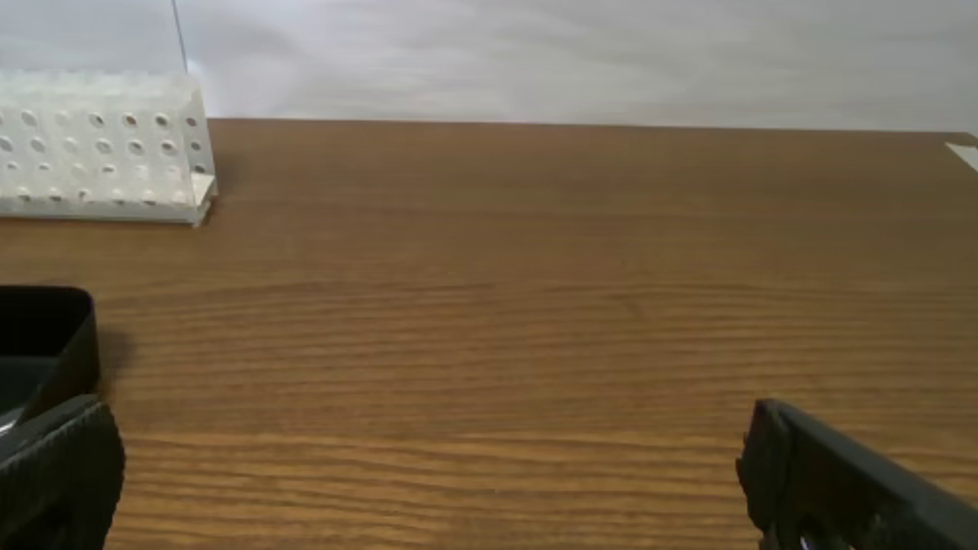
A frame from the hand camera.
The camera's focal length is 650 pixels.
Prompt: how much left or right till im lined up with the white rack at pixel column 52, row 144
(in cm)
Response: left by 27.6 cm

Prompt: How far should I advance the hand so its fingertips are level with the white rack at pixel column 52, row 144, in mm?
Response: 311 mm

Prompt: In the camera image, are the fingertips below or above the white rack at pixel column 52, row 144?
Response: below

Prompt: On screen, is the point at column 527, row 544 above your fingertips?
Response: no

